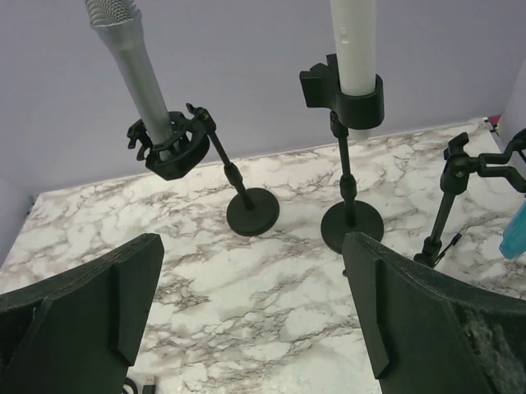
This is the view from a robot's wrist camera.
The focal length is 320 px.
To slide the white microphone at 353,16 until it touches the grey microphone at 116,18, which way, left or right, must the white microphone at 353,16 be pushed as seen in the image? left
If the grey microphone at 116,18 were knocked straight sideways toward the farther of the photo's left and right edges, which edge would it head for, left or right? right
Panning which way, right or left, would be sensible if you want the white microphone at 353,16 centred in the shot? right
